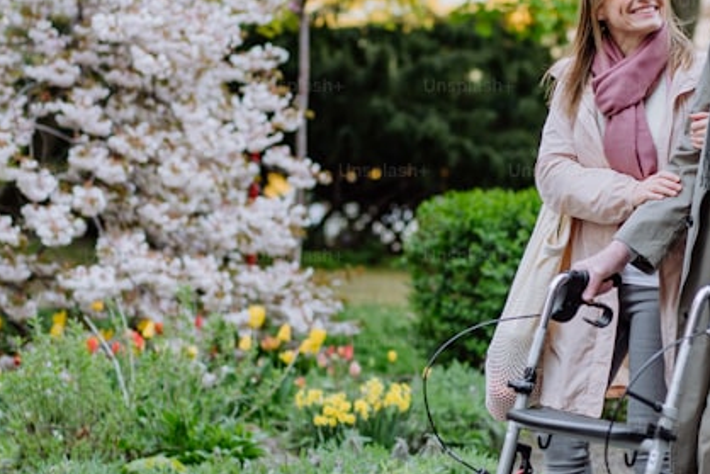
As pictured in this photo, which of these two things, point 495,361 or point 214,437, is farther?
point 214,437

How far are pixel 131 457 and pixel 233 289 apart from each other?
351cm

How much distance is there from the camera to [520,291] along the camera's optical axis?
16.5ft

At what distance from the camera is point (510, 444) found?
14.1 ft

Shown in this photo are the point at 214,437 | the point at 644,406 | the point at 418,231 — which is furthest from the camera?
the point at 418,231

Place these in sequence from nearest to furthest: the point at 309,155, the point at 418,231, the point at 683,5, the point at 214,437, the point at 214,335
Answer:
1. the point at 214,437
2. the point at 214,335
3. the point at 418,231
4. the point at 683,5
5. the point at 309,155

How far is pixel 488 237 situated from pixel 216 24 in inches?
86.0

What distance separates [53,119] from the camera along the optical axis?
35.8 ft

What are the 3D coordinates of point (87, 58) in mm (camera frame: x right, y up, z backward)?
(-1546, 1034, -10367)

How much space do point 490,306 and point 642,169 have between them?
6.30 metres

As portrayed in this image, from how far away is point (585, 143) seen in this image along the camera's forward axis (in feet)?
16.6

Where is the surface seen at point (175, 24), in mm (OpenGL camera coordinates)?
(-1046, 1243, -10432)

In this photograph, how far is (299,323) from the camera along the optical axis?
11.0 m

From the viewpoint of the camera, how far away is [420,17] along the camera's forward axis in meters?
22.2

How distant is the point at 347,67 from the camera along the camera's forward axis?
22.7 m

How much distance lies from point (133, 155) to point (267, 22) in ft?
6.36

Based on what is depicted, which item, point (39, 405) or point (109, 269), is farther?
point (109, 269)

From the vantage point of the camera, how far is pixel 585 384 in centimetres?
480

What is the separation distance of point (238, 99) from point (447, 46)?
11.4 m

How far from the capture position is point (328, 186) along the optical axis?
77.5 ft

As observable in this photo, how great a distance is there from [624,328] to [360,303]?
38.7 feet

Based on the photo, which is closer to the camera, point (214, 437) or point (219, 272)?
point (214, 437)

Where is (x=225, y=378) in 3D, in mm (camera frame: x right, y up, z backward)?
(-648, -705, -8952)
